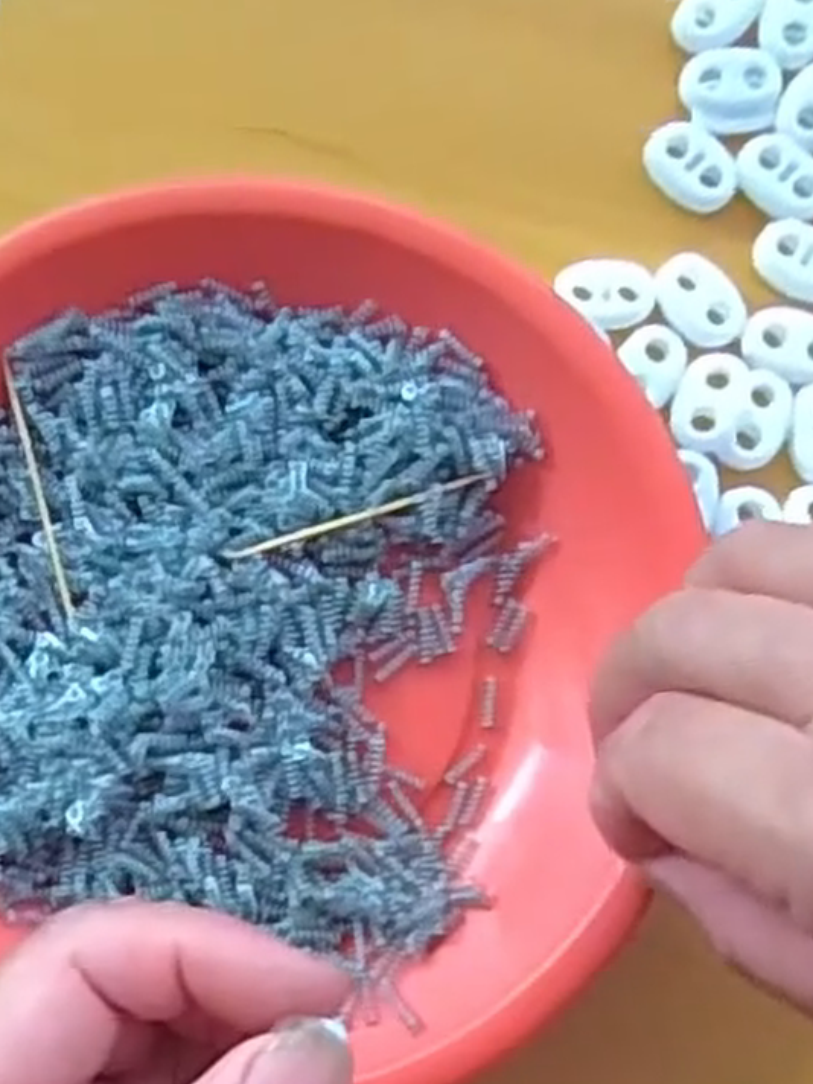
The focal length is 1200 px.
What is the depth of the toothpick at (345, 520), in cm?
26.3
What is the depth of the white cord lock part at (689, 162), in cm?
27.4
